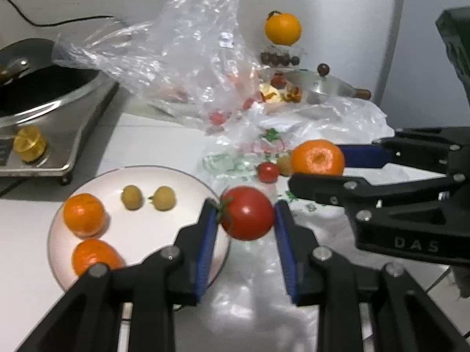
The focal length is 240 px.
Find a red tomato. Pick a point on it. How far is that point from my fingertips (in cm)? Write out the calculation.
Where the fingertips would meet: at (243, 210), depth ≈ 13.1 cm
Red tomato: at (246, 208), depth ≈ 10.7 cm
Forward = object depth − fingertip depth = 10.7 − 13.1 = -2.4 cm
Right of the fingertips ≈ 0.1 cm
Down from the fingertips ≈ -0.7 cm
Distance = √(forward² + right² + down²) = √((-2.4)² + 0.1² + (-0.7)²) = 2.5 cm
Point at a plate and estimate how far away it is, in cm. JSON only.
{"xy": [137, 233], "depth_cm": 21.5}
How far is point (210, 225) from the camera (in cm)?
9.8
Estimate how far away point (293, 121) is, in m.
0.361
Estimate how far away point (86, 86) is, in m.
0.313
